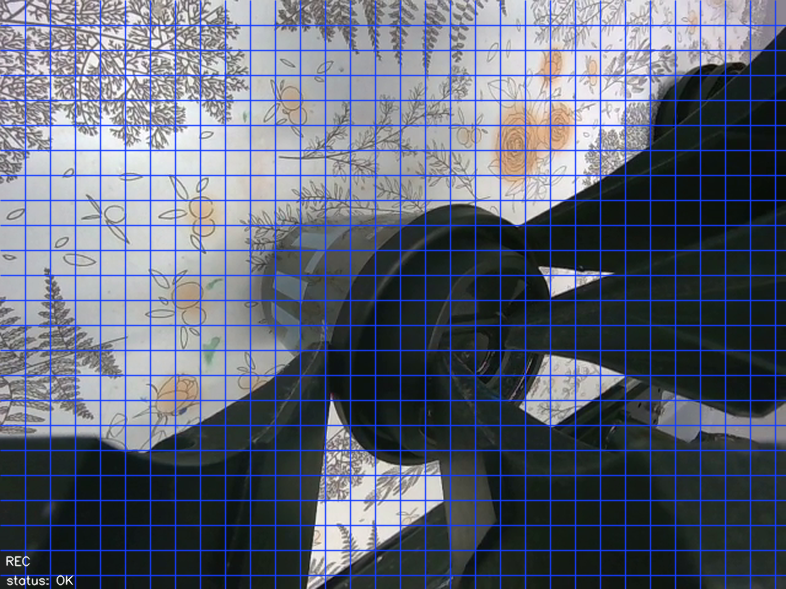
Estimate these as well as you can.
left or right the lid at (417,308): right
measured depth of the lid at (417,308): 13 centimetres
